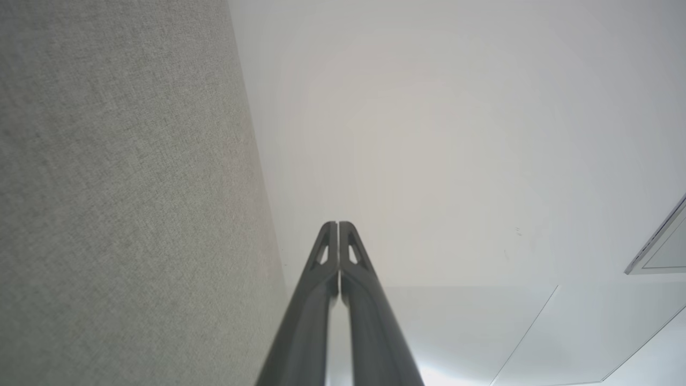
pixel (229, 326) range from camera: 10.9in
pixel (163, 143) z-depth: 7.4in
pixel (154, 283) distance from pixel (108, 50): 5.8in
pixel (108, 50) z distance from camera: 5.6in
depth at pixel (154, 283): 7.0in
